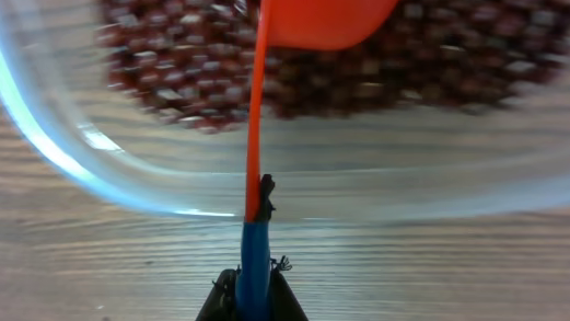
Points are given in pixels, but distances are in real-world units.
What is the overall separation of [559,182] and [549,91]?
0.04 metres

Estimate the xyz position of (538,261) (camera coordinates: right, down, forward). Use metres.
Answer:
(0.124, 0.049, 0.181)

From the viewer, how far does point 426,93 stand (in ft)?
0.36

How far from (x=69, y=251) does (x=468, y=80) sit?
0.22m

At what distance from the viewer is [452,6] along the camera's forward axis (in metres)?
0.10

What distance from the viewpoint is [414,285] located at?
19.4 cm

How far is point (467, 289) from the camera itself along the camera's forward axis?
193 mm

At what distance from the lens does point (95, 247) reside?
0.647ft

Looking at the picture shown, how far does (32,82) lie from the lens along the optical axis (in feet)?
0.51

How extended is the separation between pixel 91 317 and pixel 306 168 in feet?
0.59

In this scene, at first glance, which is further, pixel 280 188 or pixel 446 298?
pixel 446 298

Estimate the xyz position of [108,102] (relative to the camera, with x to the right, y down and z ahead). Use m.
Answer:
(-0.081, -0.027, 0.157)

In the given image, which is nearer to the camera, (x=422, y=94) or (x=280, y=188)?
(x=422, y=94)

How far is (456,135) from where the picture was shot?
15.5cm

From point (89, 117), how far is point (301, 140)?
100 mm

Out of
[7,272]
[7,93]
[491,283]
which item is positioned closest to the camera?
[7,93]

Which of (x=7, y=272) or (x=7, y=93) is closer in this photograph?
(x=7, y=93)

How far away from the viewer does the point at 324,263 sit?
0.19 m

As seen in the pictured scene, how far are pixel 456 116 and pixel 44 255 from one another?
0.769 ft

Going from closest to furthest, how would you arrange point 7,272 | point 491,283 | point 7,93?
1. point 7,93
2. point 491,283
3. point 7,272

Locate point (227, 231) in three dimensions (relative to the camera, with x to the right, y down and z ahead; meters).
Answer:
(-0.031, 0.037, 0.186)

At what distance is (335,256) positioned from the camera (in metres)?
0.19

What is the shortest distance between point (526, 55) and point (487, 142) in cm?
5.9
